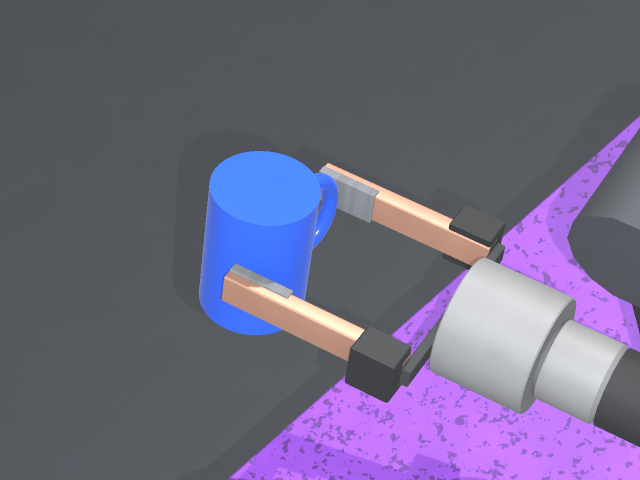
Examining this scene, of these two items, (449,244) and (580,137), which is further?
(580,137)

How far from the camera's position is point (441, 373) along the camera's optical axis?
111.8 centimetres

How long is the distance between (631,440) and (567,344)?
0.214 feet

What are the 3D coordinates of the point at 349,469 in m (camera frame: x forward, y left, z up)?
(1.260, -0.019, -0.150)

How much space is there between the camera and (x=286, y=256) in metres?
1.12

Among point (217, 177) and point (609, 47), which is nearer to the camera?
point (217, 177)

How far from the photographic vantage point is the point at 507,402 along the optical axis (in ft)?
3.62

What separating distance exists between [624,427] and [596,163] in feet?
1.12

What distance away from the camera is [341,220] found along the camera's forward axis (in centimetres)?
223.4

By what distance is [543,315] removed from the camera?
1.09m

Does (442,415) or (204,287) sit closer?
(204,287)

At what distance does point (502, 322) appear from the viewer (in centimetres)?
108.8

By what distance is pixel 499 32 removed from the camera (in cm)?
237.7

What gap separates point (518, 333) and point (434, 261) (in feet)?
3.60

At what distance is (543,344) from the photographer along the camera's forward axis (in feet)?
3.55

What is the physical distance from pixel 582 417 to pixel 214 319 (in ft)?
0.76

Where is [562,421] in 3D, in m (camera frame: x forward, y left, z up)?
(1.261, -0.159, -0.119)

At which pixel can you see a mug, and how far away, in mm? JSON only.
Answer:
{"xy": [262, 229], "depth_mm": 1105}
